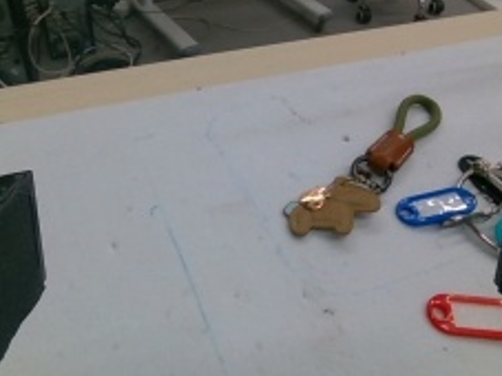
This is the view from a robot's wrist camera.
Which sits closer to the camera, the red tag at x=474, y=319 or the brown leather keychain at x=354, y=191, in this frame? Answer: red tag
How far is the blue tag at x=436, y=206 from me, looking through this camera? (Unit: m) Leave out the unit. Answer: 0.29
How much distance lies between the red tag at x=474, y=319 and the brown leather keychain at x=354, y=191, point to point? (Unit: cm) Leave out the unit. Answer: 9
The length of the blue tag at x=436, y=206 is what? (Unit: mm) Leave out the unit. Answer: 47
